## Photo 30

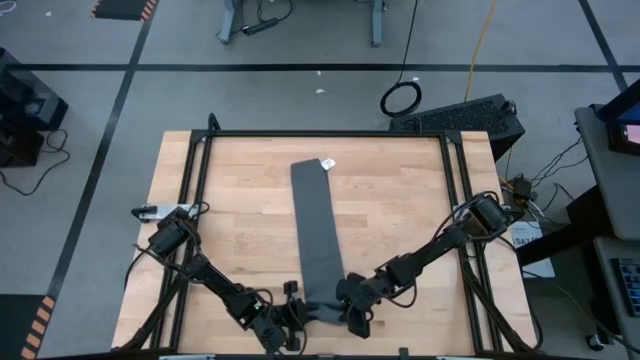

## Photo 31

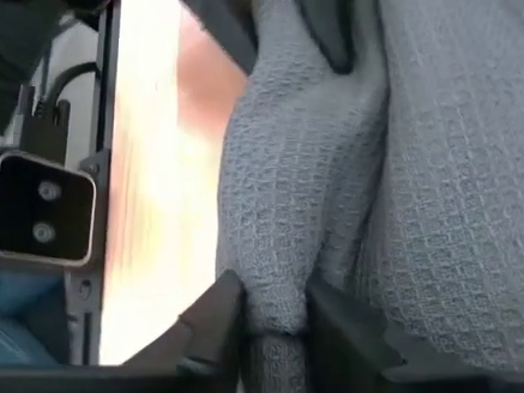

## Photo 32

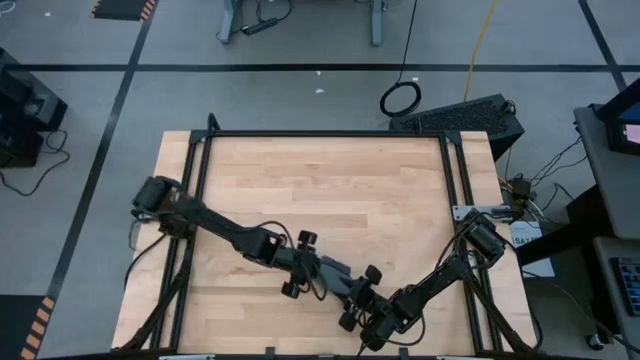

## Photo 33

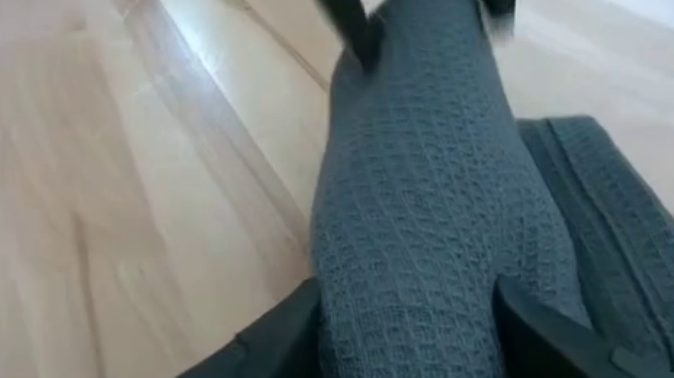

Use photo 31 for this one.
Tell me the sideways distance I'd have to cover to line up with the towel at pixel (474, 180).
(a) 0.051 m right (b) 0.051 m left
(a) 0.051 m right
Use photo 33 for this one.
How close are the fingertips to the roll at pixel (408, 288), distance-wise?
0.020 m
